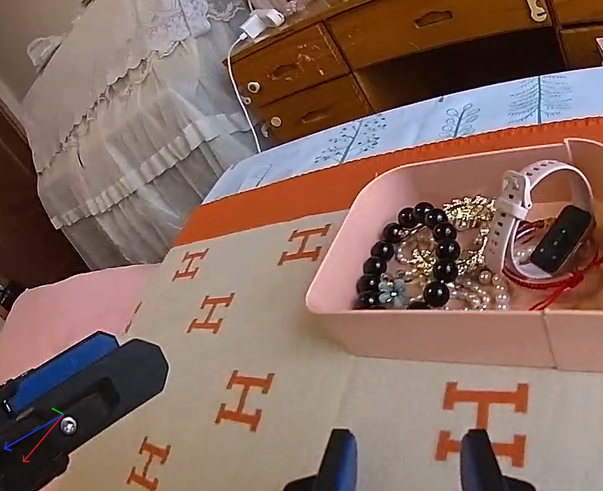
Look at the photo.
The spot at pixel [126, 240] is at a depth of 1.90 meters.
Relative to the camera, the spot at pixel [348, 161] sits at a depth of 0.46 meters.
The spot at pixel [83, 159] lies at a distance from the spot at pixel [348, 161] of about 1.60 meters.
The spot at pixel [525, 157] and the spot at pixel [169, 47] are 1.29 meters apart.
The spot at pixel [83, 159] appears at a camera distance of 1.70 meters.
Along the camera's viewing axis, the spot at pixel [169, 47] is 1.27 meters out.
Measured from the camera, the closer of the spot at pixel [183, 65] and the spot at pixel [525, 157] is the spot at pixel [525, 157].
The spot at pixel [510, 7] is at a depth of 0.77 meters.
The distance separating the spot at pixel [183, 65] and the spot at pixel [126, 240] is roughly 0.89 meters.
